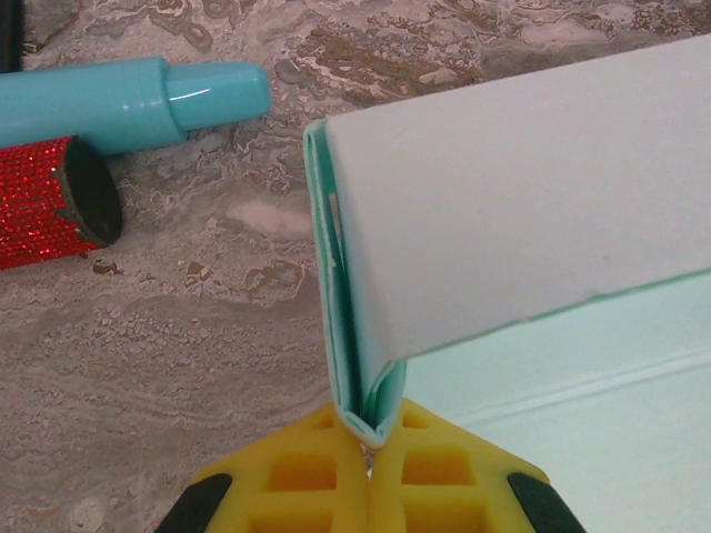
pixel 336,51 farther than pixel 654,518 by (cm) ... 6.1
the teal pen near 123,100 distance to camera (cm) ... 15.3
the red glitter tube near 44,200–the teal pen near 123,100 distance (cm) ... 4.5
